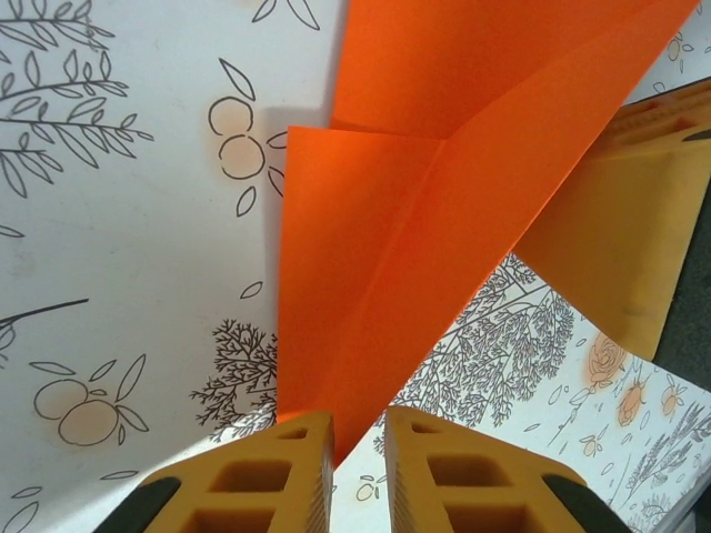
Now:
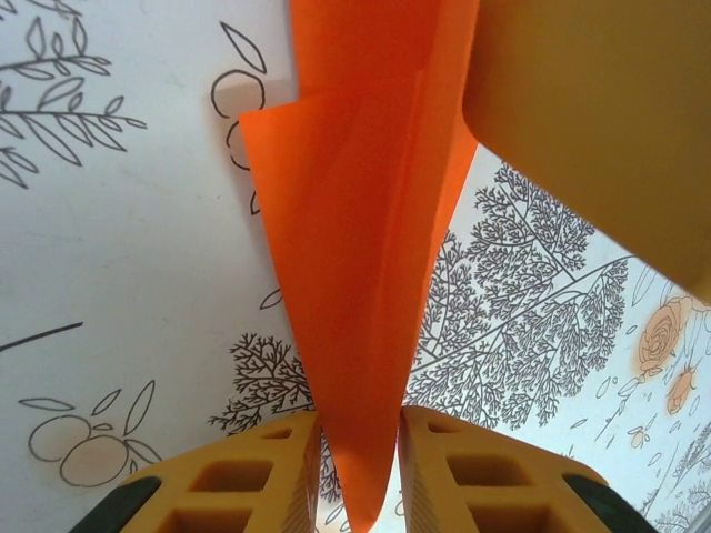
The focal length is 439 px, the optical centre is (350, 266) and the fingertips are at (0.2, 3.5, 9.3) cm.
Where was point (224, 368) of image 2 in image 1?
[207, 348]
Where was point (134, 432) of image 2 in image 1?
[125, 399]
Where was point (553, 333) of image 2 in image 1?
[506, 340]
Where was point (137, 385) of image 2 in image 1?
[130, 358]
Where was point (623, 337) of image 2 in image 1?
[573, 348]
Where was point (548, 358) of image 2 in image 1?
[501, 362]
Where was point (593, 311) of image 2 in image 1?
[544, 322]
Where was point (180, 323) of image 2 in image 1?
[171, 306]
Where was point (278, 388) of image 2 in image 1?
[253, 370]
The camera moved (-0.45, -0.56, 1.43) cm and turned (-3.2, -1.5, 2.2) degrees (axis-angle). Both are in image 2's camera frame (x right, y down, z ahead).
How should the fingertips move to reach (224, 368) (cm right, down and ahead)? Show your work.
Same point in image 1: (207, 348)
Lens distortion: small
With the camera's turn undone = (207, 348) rotated by (3.2, 1.5, -2.2) degrees = (224, 327)
Parallax in y = 327 − 368 = -41 px
Pixels from centre = 327 − 266 = 61 px
Depth = (focal length × move down − pixels from centre × move ahead) / parallax = (439 × (-0.56) − 61 × 1.43) / (-41) = (-245.84 − 87.23) / (-41) = -333.07 / (-41) = 8.1 cm
Right of the camera = (x − centre x) × depth / focal length = (224 − 350) × 8.1 / 439 = -2.3 cm
Down from the camera = (y − centre y) × depth / focal length = (368 − 266) × 8.1 / 439 = 1.9 cm
Offset = (right, down, depth) − fingertips = (-2.3, 1.9, 8.1) − (0.2, 3.5, 9.3) = (-2.5, -1.6, -1.2) cm
Would closing now pinch that exact spot? no
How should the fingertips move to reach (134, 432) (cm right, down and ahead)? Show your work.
Same point in image 1: (125, 399)
Lens distortion: small
With the camera's turn undone = (125, 399) rotated by (3.2, 1.5, -2.2) degrees = (147, 379)
Parallax in y = 379 − 432 = -53 px
Pixels from centre = 379 − 266 = 113 px
Depth = (focal length × move down − pixels from centre × move ahead) / parallax = (439 × (-0.56) − 113 × 1.43) / (-53) = (-245.84 − 161.59) / (-53) = -407.43 / (-53) = 7.7 cm
Right of the camera = (x − centre x) × depth / focal length = (134 − 350) × 7.7 / 439 = -3.8 cm
Down from the camera = (y − centre y) × depth / focal length = (432 − 266) × 7.7 / 439 = 2.9 cm
Offset = (right, down, depth) − fingertips = (-3.8, 2.9, 7.7) − (0.2, 3.5, 9.3) = (-4.0, -0.6, -1.6) cm
Would closing now pinch that exact spot? maybe
